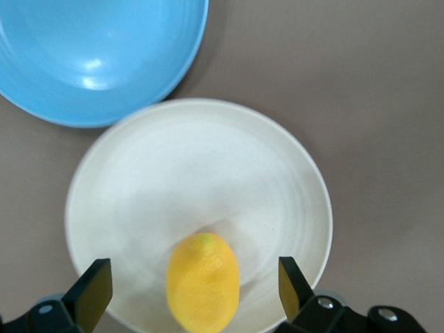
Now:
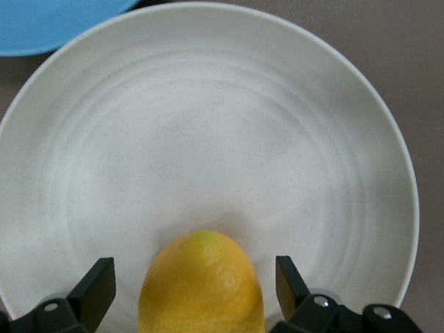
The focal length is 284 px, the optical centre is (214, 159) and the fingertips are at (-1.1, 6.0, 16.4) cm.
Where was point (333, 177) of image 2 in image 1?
[287, 199]
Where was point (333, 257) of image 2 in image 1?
[286, 247]
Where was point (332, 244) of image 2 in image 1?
[285, 240]
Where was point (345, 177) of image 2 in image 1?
[294, 199]
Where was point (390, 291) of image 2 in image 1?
[316, 268]
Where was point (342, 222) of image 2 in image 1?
[292, 226]
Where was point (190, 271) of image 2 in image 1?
[196, 258]
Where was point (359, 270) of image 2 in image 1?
[301, 255]
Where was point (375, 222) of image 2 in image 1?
[311, 227]
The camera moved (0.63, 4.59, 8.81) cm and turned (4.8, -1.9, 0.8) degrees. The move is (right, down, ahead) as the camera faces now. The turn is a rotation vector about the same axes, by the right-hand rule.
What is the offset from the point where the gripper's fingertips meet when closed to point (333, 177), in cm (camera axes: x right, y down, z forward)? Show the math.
Match in image 1: (287, 199)
Lens distortion: small
With the camera's turn undone = (287, 199) rotated by (-4.8, 1.9, -0.8) degrees = (299, 223)
Disparity in y = 223 - 177 = 46 px
Pixels from centre = 223 - 159 = 64 px
Depth = (focal length * move down - pixels from centre * move ahead) / disparity = (284 * 4.59 - 64 * 8.81) / 46 = (1303.56 - 563.84) / 46 = 739.72 / 46 = 16.1 cm
Right of the camera = (x - centre x) * depth / focal length = (333 - 214) * 16.1 / 284 = 6.7 cm
Down from the camera = (y - centre y) * depth / focal length = (177 - 159) * 16.1 / 284 = 1.0 cm
Offset = (right, down, depth) - fingertips = (6.7, 1.0, 16.1) - (-1.1, 6.0, 16.4) = (7.8, -5.0, -0.3) cm
Between the fingers? no
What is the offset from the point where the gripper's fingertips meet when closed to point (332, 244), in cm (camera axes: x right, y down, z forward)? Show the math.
Match in image 1: (285, 240)
Lens distortion: small
With the camera's turn undone = (285, 240) rotated by (-4.8, 1.9, -0.8) degrees = (299, 266)
Disparity in x = 299 - 332 = -33 px
Pixels from centre = 299 - 214 = 85 px
Depth = (focal length * move right - pixels from centre * move ahead) / disparity = (284 * 0.63 - 85 * 8.81) / (-33) = (178.92 - 748.85) / (-33) = -569.93 / (-33) = 17.3 cm
Right of the camera ≈ 7.3 cm
Down from the camera ≈ 5.3 cm
Offset = (right, down, depth) - fingertips = (7.3, 5.3, 17.3) - (-1.1, 6.0, 16.4) = (8.4, -0.7, 0.9) cm
Between the fingers? no
